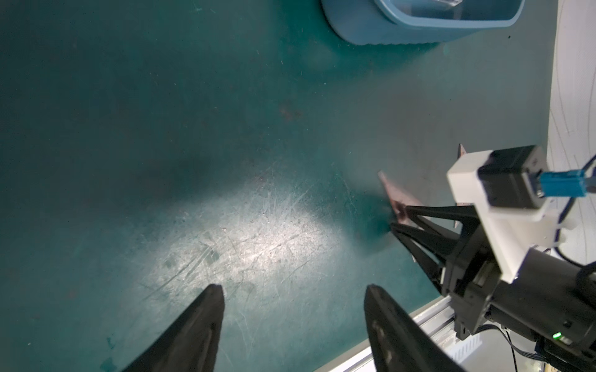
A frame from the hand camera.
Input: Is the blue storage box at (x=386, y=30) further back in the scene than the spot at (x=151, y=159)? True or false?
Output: true
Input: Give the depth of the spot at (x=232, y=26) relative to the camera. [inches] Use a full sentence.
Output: The estimated depth of the spot at (x=232, y=26) from the camera is 6.4 in.
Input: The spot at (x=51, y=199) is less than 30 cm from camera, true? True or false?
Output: true
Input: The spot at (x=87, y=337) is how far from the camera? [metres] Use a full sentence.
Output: The camera sees the spot at (x=87, y=337) at a depth of 0.139 m.
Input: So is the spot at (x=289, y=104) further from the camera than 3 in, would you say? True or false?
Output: true
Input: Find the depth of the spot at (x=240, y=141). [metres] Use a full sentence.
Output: The camera is separated from the spot at (x=240, y=141) by 0.171 m.
